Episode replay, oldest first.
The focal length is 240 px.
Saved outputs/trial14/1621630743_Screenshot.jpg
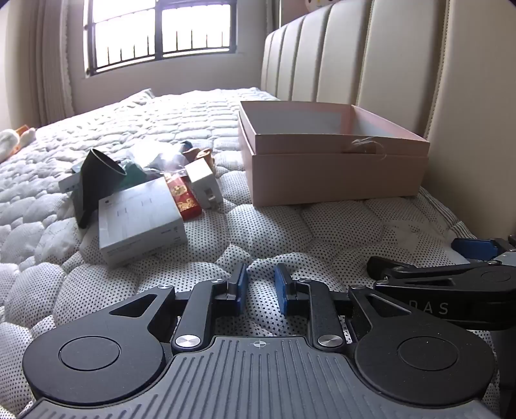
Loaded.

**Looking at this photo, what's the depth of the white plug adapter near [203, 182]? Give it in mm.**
214mm

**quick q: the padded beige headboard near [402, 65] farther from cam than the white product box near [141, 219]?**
yep

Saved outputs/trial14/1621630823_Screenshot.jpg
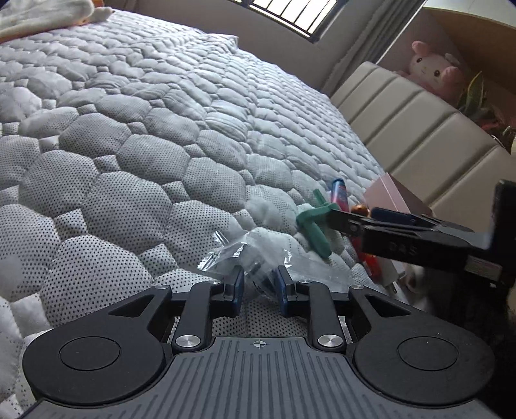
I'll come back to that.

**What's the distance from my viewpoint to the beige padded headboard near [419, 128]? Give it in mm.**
606mm

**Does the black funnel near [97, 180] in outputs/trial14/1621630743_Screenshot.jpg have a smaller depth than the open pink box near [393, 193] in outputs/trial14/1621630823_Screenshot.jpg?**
yep

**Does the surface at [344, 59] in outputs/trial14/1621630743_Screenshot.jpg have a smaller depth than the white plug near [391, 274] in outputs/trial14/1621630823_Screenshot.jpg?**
nope

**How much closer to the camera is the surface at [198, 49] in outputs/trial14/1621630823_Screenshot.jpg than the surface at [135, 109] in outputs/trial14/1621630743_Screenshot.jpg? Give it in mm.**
179mm

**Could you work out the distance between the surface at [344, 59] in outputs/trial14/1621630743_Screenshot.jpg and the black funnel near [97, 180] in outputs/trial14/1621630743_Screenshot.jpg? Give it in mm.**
498mm

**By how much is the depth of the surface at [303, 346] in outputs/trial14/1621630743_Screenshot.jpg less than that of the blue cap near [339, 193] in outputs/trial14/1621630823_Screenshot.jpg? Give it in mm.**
301mm

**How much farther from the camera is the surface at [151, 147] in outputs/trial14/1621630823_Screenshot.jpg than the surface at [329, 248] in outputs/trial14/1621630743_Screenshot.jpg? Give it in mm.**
39mm

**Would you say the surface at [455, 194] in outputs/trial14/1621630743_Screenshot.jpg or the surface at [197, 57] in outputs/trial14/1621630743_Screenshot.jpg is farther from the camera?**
the surface at [197, 57] in outputs/trial14/1621630743_Screenshot.jpg

